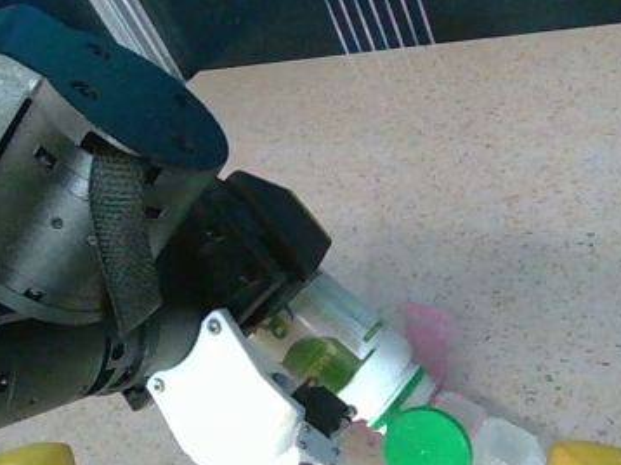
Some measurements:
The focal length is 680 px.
Question: How far does the surface at (472, 368) lie from the point of view of this shot? Round it.
Answer: Somewhere near 37 cm.

Question: How far does the surface at (238, 283) lie from the point of view of this shot? Round it.
Answer: Somewhere near 26 cm.

Question: How far does the surface at (346, 122) lie from the point of view of this shot? Round it.
Answer: Somewhere near 64 cm.

Question: How far does the surface at (344, 392) lie from the point of view of this shot? Round it.
Answer: Somewhere near 28 cm.

Question: How far does the surface at (363, 207) lie from the point of view of this shot? Round it.
Answer: Somewhere near 53 cm.

Question: How far does the surface at (333, 40) lie from the point of view of this shot? Round it.
Answer: Somewhere near 76 cm.

